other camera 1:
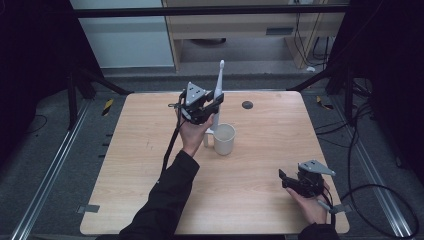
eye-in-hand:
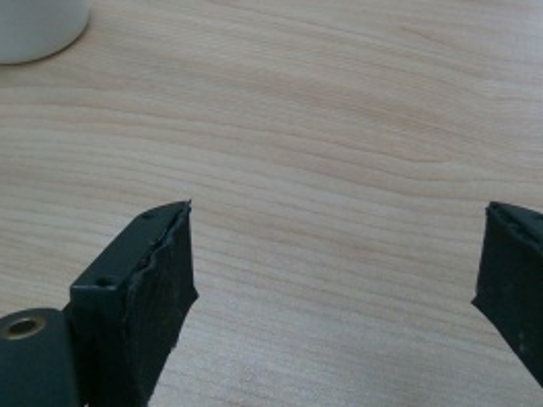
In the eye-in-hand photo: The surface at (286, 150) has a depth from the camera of 0.19 m.
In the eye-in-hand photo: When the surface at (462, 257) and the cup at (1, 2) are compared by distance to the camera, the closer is the surface at (462, 257).
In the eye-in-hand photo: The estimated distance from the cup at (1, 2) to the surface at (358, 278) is 0.21 m.
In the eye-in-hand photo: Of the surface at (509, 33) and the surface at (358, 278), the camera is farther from the surface at (509, 33).
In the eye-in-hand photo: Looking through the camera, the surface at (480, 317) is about 0.14 m away.
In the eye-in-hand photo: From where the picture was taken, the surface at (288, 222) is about 0.17 m away.
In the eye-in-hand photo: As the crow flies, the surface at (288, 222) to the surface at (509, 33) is 0.17 m.
